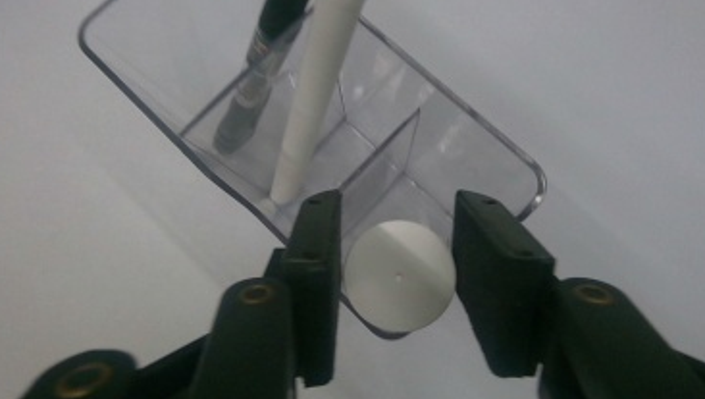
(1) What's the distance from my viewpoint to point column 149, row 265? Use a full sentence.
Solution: The camera sees point column 149, row 265 at a depth of 21.0 centimetres.
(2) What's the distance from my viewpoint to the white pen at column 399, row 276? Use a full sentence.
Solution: The camera sees the white pen at column 399, row 276 at a depth of 8.9 centimetres.
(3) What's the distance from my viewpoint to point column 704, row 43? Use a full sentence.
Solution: The camera sees point column 704, row 43 at a depth of 21.9 centimetres.
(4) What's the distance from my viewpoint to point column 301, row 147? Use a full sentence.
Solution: The camera sees point column 301, row 147 at a depth of 16.0 centimetres.
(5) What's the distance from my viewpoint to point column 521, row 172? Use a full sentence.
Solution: The camera sees point column 521, row 172 at a depth of 11.2 centimetres.
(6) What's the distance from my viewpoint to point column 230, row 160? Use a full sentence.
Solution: The camera sees point column 230, row 160 at a depth of 21.5 centimetres.
